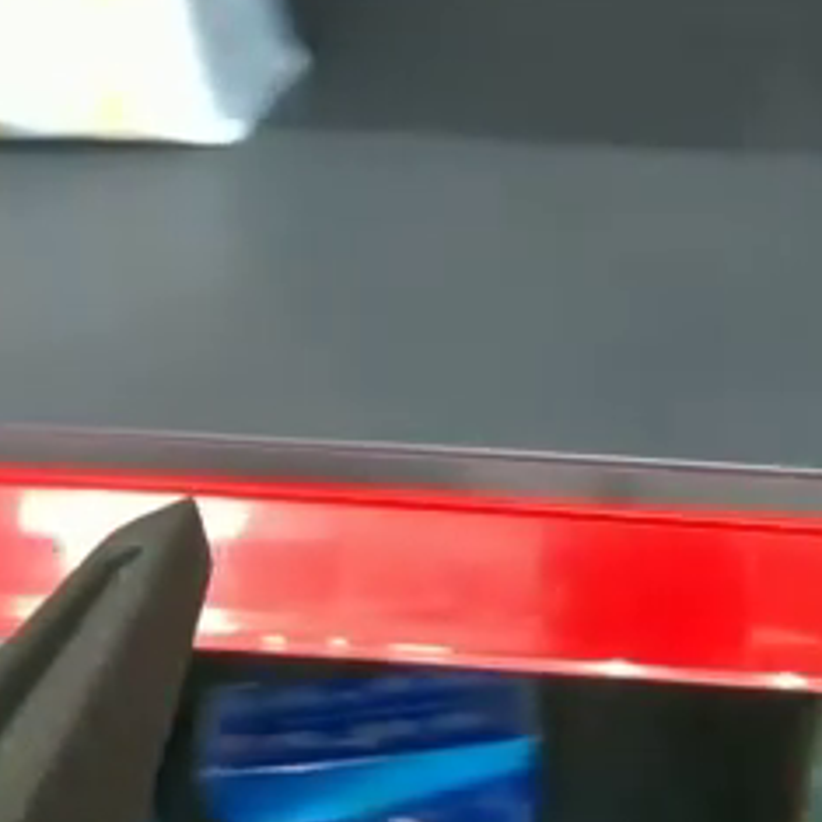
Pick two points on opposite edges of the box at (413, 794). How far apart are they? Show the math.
Actual size ≈ 14.1 cm
Edge pixels: (213, 811), (533, 784)
Size in the image = √((533 - 213)² + (811 - 784)²) = 321 px
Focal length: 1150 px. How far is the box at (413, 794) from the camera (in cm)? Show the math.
Depth = focal length × actual size / size in the image = 1150 × 14.1 / 321 = 50.5 cm
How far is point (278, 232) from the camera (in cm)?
29.9
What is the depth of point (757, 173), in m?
0.33
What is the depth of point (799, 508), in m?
0.25
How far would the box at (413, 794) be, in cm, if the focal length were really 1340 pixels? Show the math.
Depth = focal length × actual size / size in the image = 1340 × 14.1 / 321 = 58.9 cm
